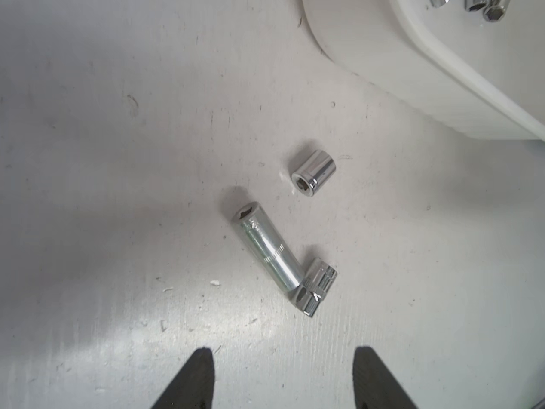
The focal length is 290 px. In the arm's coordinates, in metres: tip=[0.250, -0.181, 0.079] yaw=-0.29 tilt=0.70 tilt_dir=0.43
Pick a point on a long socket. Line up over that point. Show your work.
Long socket: pixel (267, 247)
Where the gripper would land: (200, 289)
Offset right in the image ~ 0.031 m
Offset up in the image ~ 0.020 m
Image right, in the arm's axes = (cos(yaw), sin(yaw)) = (cos(-0.29), sin(-0.29)) = (0.958, -0.286)
Image up, in the arm's axes = (-sin(yaw), cos(yaw)) = (0.286, 0.958)
Move = offset right * image right + offset up * image up = 0.031 * (0.958, -0.286) + 0.020 * (0.286, 0.958) = (0.035, 0.010) m
Target = tip + move = (0.250, -0.181) + (0.035, 0.010) = (0.285, -0.171) m
Distance to move = sqrt(0.035**2 + 0.010**2) = 0.036 m
Lined up before the move (within 0.02 m)? 0.036 >= 0.02, so no
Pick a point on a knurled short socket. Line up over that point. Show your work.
Knurled short socket: pixel (314, 290)
Where the gripper would land: (200, 289)
Offset right in the image ~ 0.064 m
Offset up in the image ~ -0.008 m
Image right, in the arm's axes = (cos(yaw), sin(yaw)) = (cos(-0.29), sin(-0.29)) = (0.958, -0.286)
Image up, in the arm's axes = (-sin(yaw), cos(yaw)) = (0.286, 0.958)
Move = offset right * image right + offset up * image up = 0.064 * (0.958, -0.286) + (-0.008) * (0.286, 0.958) = (0.059, -0.026) m
Target = tip + move = (0.250, -0.181) + (0.059, -0.026) = (0.309, -0.207) m
Distance to move = sqrt(0.059**2 + (-0.026)**2) = 0.064 m
Lined up before the move (within 0.02 m)? 0.064 >= 0.02, so no
